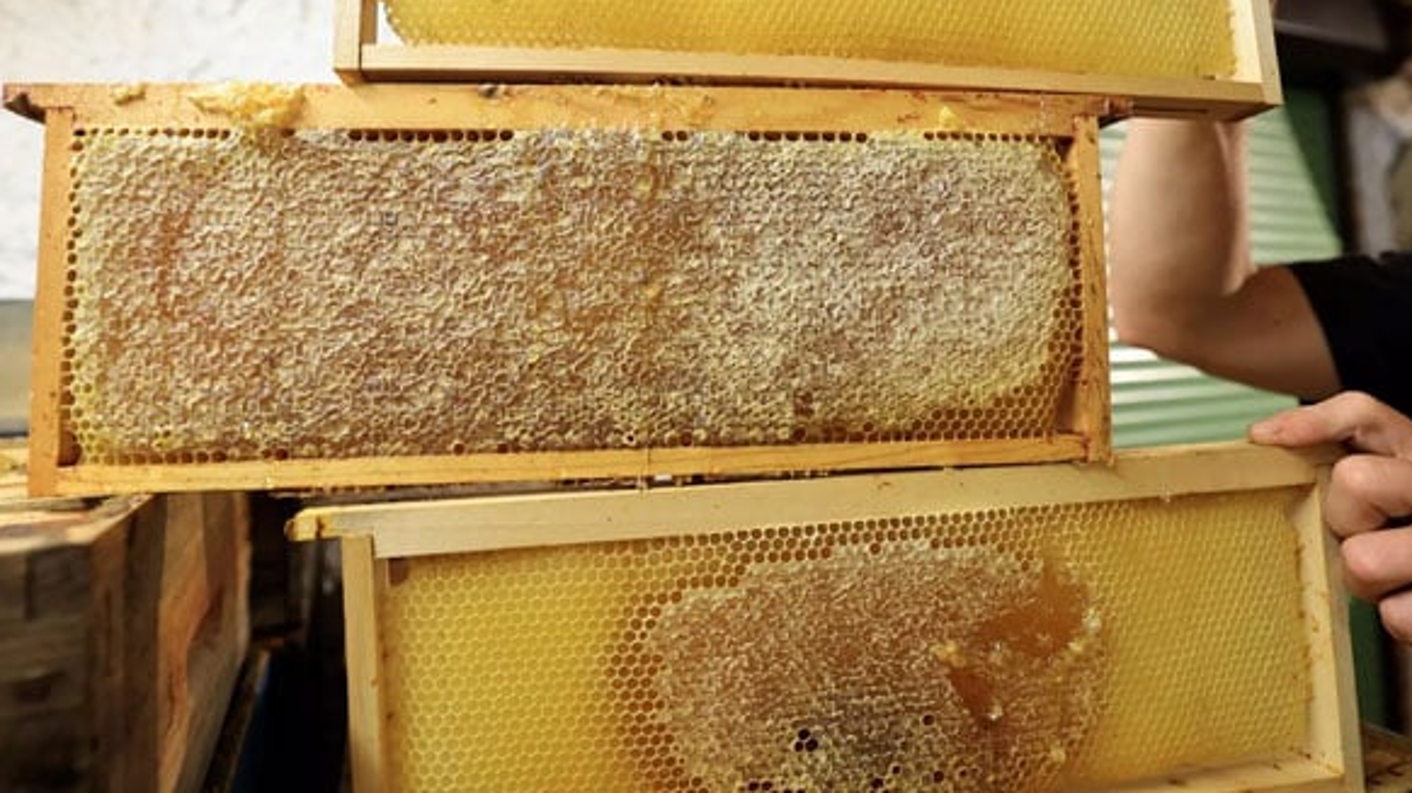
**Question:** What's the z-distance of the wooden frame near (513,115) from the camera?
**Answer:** 43.3 centimeters

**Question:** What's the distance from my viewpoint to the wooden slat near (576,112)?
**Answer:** 43.8 centimeters

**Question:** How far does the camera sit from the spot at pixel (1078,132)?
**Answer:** 47.2 centimeters

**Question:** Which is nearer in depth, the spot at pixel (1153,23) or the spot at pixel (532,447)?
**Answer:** the spot at pixel (532,447)

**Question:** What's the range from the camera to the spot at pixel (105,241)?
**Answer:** 41.6 centimeters

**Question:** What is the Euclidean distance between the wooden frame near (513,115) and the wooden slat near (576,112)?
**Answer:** 2.7 centimeters

